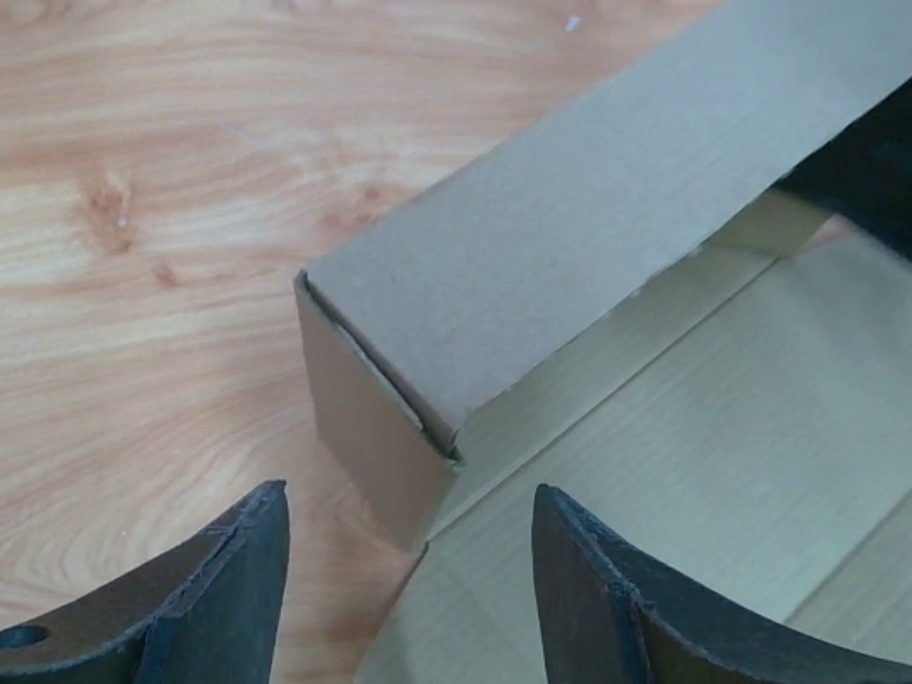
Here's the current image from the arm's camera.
Operator: Operator question: is the paper box at (813, 351) on the right of the gripper?
[a] No
[b] Yes
Robot: b
